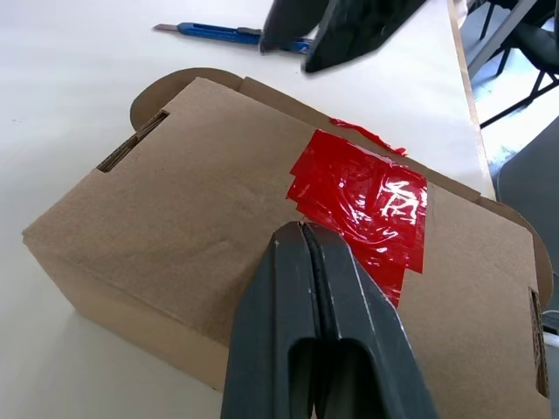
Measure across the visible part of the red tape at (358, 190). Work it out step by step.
Actual span ~ 5.5 cm
Edges: (309, 142), (422, 254)
Apparent span = sqrt((422 - 309)**2 + (254 - 142)**2) = 159 px
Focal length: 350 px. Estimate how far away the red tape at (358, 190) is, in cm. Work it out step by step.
Depth = focal length * actual span / apparent span = 350 * 5.5 / 159 = 12.1 cm
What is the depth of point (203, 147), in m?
0.115
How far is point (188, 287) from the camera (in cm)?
8.4
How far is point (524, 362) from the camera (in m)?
0.097
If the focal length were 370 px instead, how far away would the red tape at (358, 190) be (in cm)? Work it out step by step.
Depth = focal length * actual span / apparent span = 370 * 5.5 / 159 = 12.8 cm
